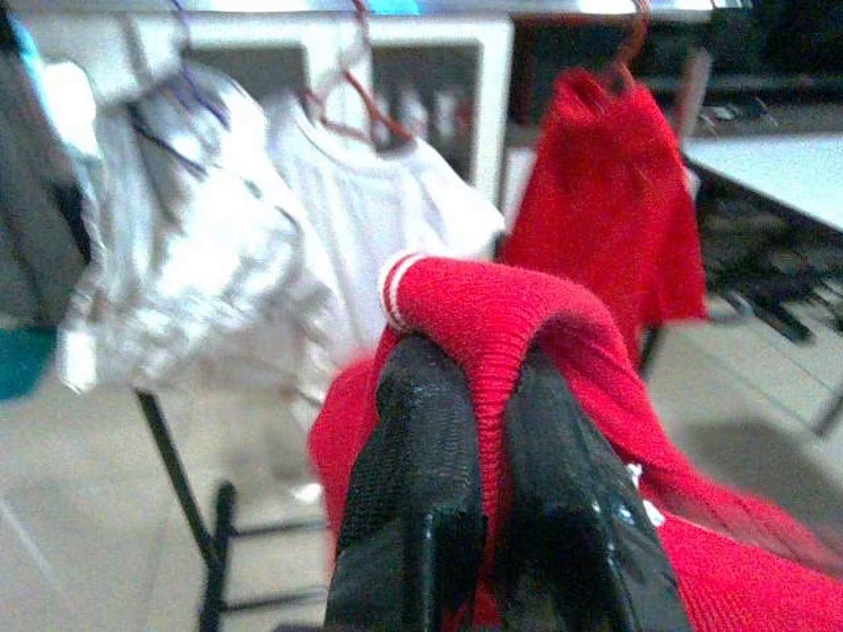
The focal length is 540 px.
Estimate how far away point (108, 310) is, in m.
0.509
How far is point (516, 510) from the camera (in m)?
0.061
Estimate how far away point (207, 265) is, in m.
0.467
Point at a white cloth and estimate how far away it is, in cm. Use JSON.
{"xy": [206, 289], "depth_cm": 47.5}
